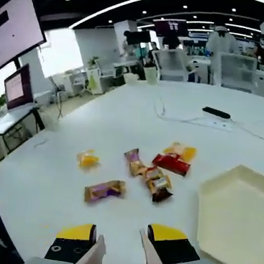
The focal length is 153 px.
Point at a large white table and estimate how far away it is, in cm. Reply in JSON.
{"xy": [105, 121], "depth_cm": 57.4}
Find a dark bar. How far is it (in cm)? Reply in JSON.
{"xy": [159, 183], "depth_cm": 26.3}
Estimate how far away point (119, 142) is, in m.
0.43
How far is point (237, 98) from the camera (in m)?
0.58
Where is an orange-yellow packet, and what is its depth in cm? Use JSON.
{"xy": [180, 152], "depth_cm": 33.0}
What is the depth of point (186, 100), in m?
0.62
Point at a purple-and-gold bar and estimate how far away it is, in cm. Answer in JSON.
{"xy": [105, 190], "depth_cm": 28.3}
